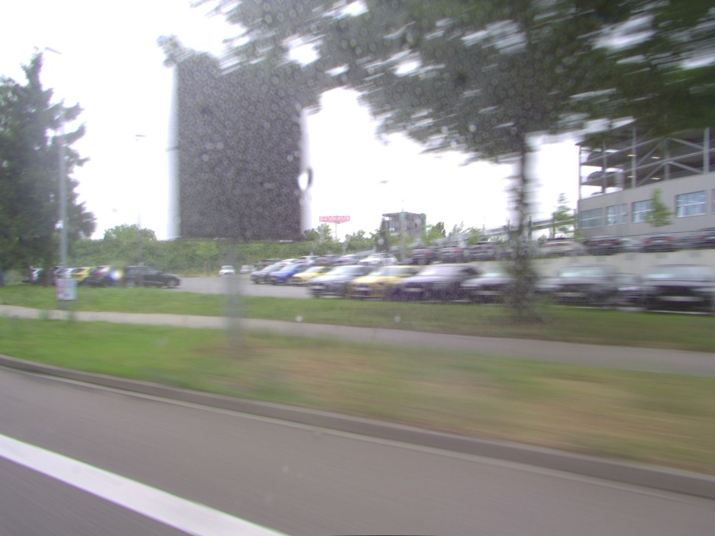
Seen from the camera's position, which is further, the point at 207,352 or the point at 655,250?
the point at 655,250

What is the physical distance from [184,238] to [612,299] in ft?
38.0

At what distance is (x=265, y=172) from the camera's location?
7829mm

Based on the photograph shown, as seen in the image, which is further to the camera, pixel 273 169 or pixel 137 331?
pixel 137 331

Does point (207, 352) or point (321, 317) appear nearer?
point (207, 352)

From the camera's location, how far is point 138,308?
1688 cm

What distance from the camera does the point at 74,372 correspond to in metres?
7.04

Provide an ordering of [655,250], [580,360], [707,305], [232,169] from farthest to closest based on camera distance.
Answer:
[655,250] → [707,305] → [232,169] → [580,360]

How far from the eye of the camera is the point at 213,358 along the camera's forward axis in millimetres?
7112

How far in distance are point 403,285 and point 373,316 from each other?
325 cm

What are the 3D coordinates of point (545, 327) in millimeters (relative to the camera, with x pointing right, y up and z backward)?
(3992, -1207, -9087)

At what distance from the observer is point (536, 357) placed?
271 inches

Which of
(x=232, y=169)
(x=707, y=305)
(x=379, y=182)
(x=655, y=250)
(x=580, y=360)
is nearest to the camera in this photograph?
(x=580, y=360)

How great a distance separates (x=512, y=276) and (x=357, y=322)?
160 inches

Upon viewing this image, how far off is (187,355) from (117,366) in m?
1.01

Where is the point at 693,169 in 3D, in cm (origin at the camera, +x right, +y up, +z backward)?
(4530, 1270, -5678)

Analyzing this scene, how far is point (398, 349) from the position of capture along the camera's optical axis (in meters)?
7.69

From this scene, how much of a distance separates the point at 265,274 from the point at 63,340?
26814 mm

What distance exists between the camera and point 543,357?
6.58m

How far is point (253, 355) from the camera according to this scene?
292 inches

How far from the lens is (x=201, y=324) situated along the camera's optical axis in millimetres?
12339

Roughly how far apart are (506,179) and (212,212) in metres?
6.83

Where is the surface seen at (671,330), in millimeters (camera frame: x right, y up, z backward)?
(6053, -1157, -8099)
